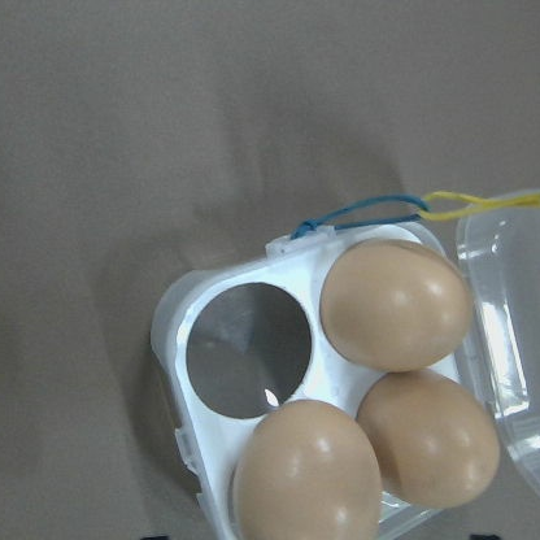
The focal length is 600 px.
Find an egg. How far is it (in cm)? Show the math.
Pixel: (308, 482)
Edges: (235, 469), (378, 469)
Apparent size = 378 - 235 = 143 px
Actual size ≈ 4.1 cm
Distance = focal length · actual size / apparent size = 600 · 4.1 / 143 = 17.2 cm
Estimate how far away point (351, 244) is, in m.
0.198
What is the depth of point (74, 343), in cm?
19.4
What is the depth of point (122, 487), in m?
0.200
